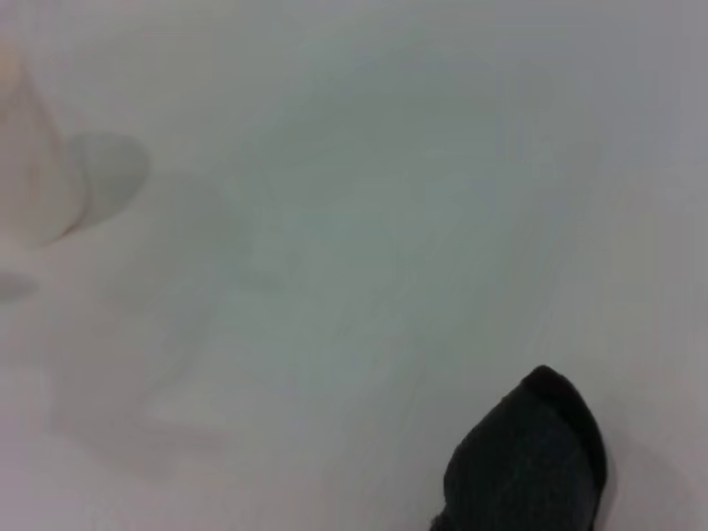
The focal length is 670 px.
[request] Straight-line distance, pixel column 251, row 414 to pixel column 495, row 126?
[a] 13cm [b] 28cm [c] 19cm
[reply] c
[request] Straight-line distance, pixel column 258, row 32 to pixel column 56, row 284?
[a] 10cm [b] 20cm
[reply] b
[request] Straight-line distance, pixel column 32, row 320 to pixel column 676, row 291?
[a] 28cm [b] 14cm [c] 55cm
[reply] a
[request] camera distance: pixel column 298, row 482 less than pixel column 56, row 284?
[a] No [b] Yes
[reply] b
[request] Compute the depth of pixel column 495, row 126 in camera coordinates.
[a] 72cm [b] 151cm [c] 17cm [d] 35cm
[reply] d
